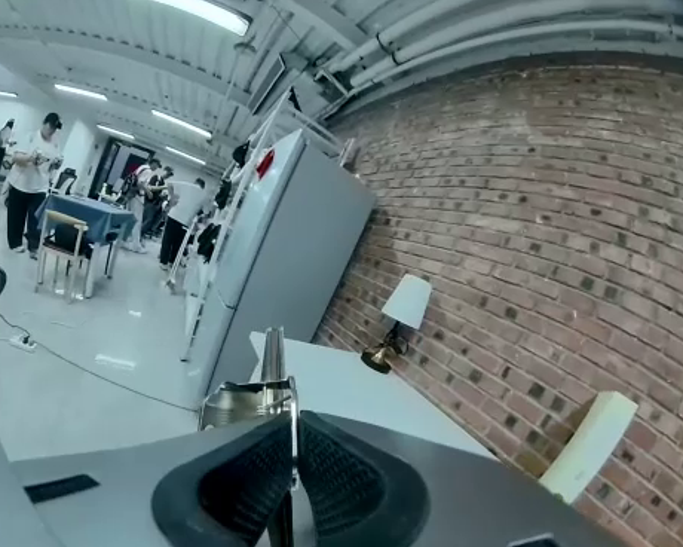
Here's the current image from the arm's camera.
When you look at this picture and think about how far things are from the camera, which would you say is nearer, the spot at (462, 406) or the spot at (123, 317)?
A. the spot at (462, 406)
B. the spot at (123, 317)
Answer:
A
Which is at less depth: the spot at (319, 357) or the spot at (309, 149)?
A. the spot at (319, 357)
B. the spot at (309, 149)
Answer:
A
Distance from camera to the spot at (170, 430): does it exceed 40 centimetres?
A. No
B. Yes
Answer:
B
Depth reading at the spot at (272, 106)?
A. 128.1 centimetres
B. 230.0 centimetres
Answer:
B
I'd like the distance from the camera to the spot at (285, 131).
A. 98.8 centimetres
B. 150.5 centimetres
Answer:
B
